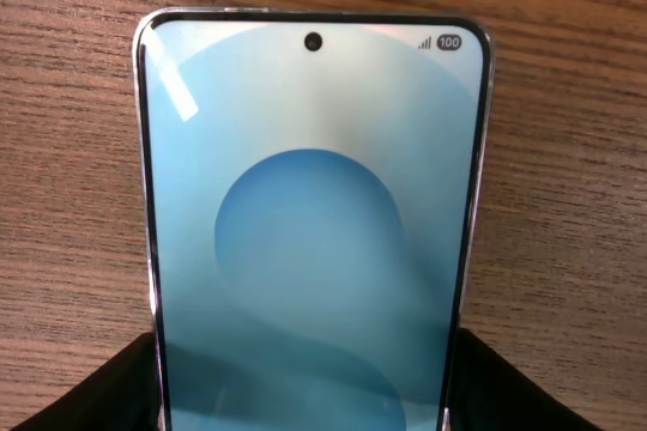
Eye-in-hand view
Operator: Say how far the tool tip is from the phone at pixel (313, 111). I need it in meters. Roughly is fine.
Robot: About 0.06 m straight-line.
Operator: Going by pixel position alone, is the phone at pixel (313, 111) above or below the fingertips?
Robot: The phone at pixel (313, 111) appears above the fingertips in the photo.
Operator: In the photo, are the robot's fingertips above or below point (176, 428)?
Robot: The robot's fingertips appear above point (176, 428) in the photo.
